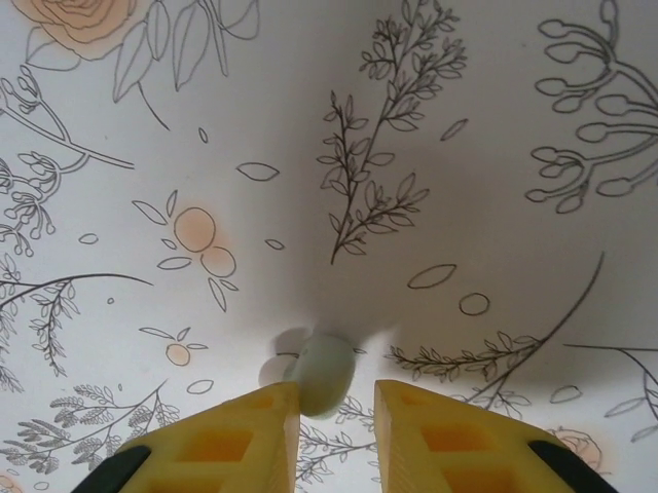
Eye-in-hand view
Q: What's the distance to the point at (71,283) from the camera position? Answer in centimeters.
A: Approximately 12 cm
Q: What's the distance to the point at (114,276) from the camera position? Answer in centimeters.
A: Approximately 11 cm
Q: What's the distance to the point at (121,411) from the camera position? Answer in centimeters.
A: Approximately 14 cm
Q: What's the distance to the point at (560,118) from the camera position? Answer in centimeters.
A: Approximately 7 cm
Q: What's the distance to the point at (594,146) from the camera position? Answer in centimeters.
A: Approximately 7 cm
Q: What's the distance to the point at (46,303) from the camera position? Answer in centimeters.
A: Approximately 13 cm
